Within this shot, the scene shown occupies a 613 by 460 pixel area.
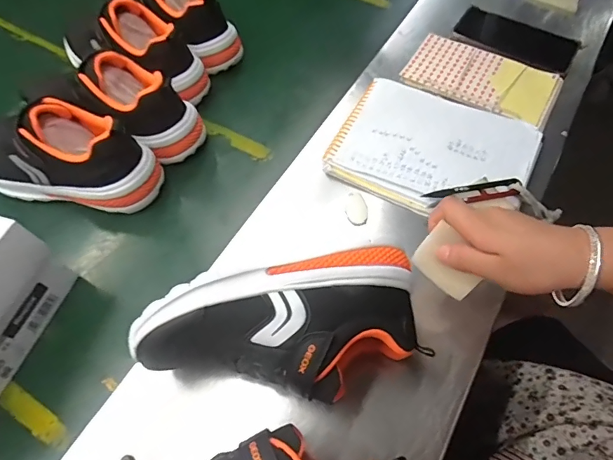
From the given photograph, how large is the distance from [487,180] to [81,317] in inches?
17.85

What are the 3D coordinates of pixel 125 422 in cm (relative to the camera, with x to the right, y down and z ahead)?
(-15.4, 16.7, 40.1)

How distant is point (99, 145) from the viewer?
0.452m

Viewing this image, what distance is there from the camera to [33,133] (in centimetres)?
46.2

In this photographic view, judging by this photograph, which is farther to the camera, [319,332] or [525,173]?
[525,173]

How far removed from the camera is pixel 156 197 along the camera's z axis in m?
0.524

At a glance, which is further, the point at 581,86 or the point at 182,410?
the point at 581,86

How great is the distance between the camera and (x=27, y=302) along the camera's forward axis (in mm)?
436

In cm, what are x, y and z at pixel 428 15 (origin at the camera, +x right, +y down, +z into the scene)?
(17.6, -30.6, 59.9)

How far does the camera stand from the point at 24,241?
0.410 metres

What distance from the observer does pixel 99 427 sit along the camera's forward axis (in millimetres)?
396

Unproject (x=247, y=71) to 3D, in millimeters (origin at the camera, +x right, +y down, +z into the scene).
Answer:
(-83, -233, 646)

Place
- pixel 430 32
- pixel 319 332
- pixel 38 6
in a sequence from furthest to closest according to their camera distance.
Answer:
pixel 38 6
pixel 430 32
pixel 319 332

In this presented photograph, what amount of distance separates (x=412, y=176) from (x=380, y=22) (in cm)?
38.7

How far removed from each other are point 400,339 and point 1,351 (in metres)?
0.357

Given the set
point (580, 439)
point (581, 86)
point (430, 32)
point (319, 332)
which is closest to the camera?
point (319, 332)

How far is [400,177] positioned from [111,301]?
356 millimetres

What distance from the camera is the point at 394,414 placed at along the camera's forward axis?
367 mm

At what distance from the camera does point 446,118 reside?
498 millimetres

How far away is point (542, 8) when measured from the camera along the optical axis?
64.4 centimetres

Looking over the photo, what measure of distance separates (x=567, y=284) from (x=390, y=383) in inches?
6.89

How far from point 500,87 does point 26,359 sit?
1.964 feet

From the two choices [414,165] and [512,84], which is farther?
[512,84]
